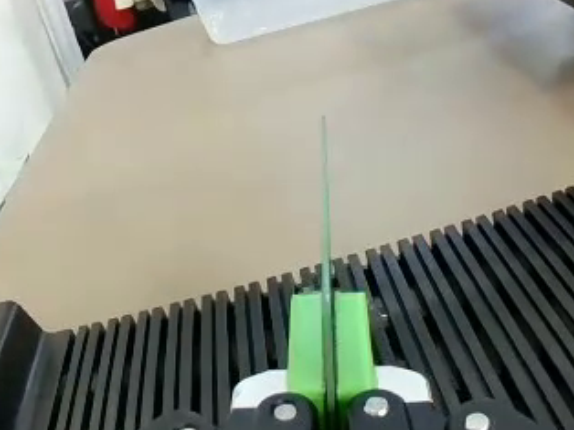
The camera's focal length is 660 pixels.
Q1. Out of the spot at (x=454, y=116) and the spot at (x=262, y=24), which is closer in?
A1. Closer: the spot at (x=454, y=116)

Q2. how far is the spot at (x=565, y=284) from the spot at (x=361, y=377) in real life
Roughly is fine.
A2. 16 centimeters or so.

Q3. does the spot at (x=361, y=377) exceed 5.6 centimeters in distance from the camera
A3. yep

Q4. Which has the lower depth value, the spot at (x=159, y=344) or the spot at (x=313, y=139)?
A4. That's the spot at (x=159, y=344).

